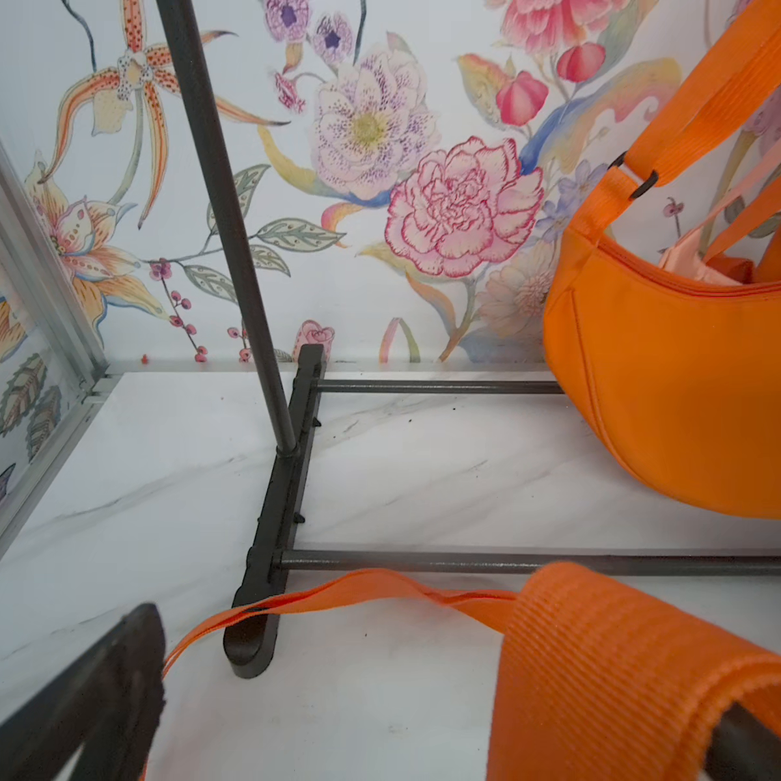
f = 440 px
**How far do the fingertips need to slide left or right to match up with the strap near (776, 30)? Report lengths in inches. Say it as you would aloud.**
right eight inches

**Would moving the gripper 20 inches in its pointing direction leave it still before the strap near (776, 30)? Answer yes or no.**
no

